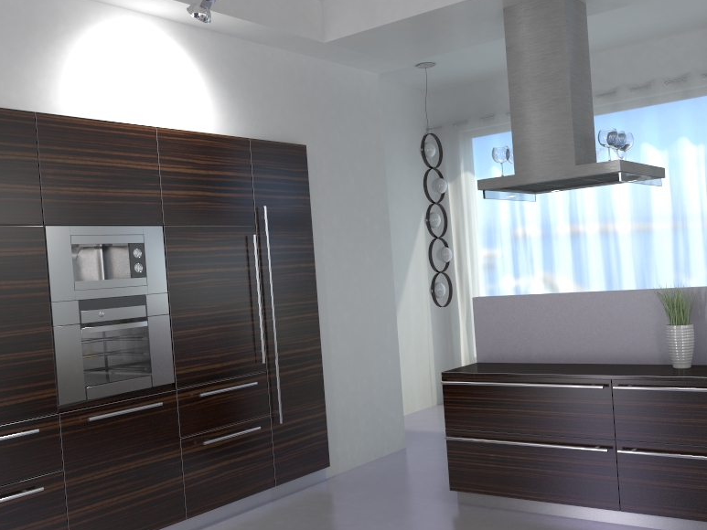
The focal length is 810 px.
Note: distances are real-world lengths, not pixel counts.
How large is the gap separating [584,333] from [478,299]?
2.51 ft

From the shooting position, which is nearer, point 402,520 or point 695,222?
point 402,520

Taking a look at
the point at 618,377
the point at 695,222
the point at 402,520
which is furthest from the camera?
the point at 695,222

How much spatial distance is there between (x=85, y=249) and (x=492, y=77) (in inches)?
210

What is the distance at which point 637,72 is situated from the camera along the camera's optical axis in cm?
781

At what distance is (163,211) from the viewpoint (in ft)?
16.1

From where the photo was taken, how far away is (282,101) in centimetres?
594

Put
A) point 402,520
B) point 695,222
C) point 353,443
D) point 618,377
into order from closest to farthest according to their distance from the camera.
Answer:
point 618,377, point 402,520, point 353,443, point 695,222

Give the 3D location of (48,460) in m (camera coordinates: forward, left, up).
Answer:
(4.19, 1.59, -1.02)

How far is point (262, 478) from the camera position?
17.8 ft

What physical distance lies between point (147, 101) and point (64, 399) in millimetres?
1860

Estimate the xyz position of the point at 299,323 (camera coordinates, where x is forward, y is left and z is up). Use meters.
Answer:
(5.84, 0.39, -0.43)

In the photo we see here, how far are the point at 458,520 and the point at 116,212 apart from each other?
8.90 feet

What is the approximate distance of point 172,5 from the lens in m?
4.87

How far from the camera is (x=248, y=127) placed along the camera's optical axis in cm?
564

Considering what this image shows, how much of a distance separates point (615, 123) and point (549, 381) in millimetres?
4022

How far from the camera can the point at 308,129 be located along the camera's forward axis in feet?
20.2

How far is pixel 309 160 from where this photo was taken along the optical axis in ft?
20.2

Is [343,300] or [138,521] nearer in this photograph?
[138,521]

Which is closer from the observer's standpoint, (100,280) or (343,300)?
(100,280)

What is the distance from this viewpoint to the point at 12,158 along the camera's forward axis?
416cm

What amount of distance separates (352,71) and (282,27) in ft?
3.98

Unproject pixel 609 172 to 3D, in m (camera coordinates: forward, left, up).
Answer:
(5.02, -1.57, 0.57)
